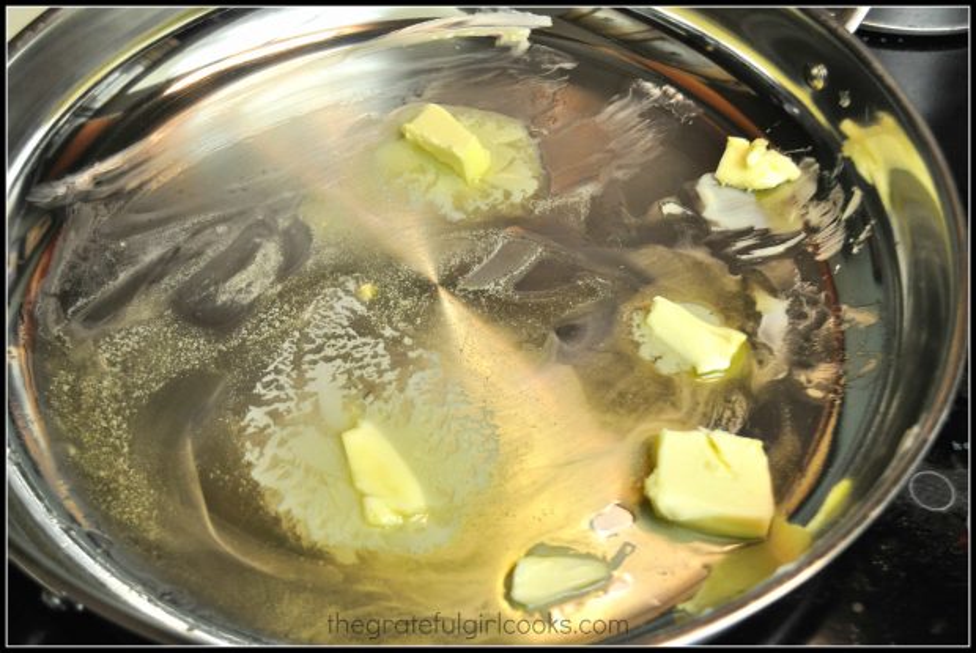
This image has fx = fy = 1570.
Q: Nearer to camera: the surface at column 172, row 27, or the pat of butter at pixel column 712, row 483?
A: the pat of butter at pixel column 712, row 483
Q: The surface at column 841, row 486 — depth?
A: approximately 0.453 m
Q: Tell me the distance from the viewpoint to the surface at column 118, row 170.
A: approximately 0.543 m
